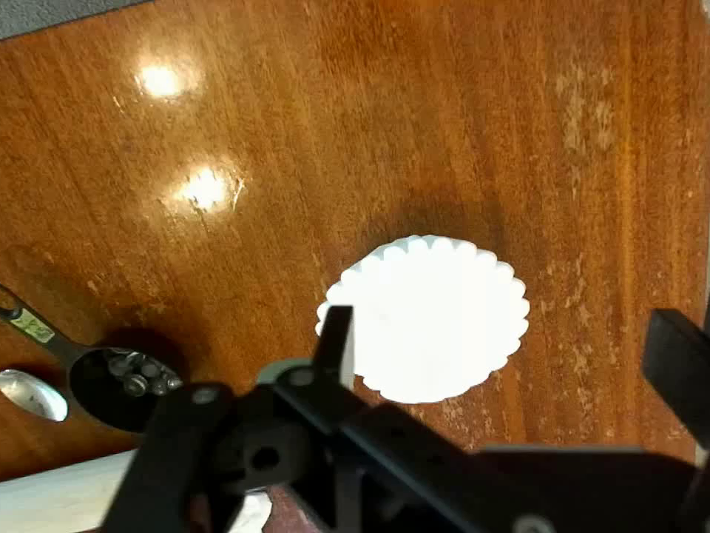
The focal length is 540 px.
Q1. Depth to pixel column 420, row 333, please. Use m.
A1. 0.399 metres

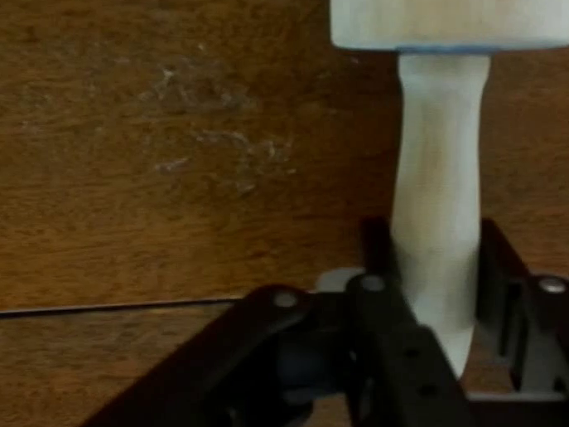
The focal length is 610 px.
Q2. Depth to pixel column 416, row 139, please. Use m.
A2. 0.147 metres

